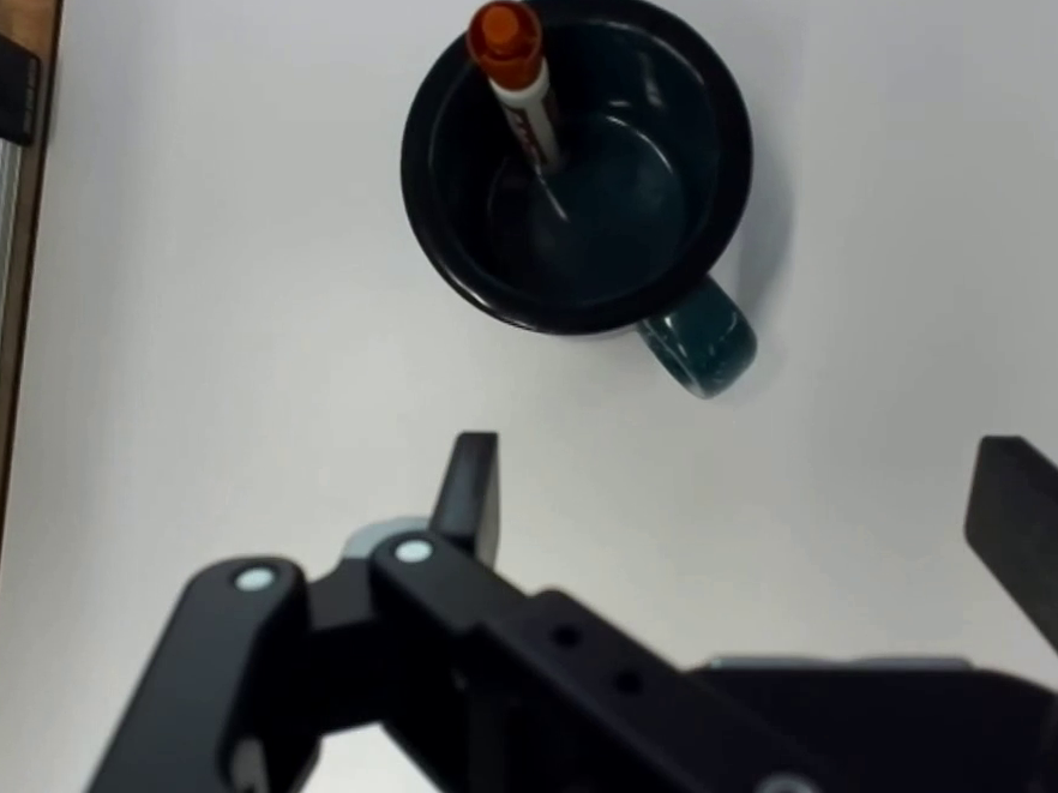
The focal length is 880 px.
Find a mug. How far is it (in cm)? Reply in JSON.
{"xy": [578, 248], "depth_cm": 34.0}
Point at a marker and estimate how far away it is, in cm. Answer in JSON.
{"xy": [504, 38], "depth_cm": 22.0}
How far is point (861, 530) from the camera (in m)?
0.343
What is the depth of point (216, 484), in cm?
35.5
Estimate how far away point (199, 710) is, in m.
0.086
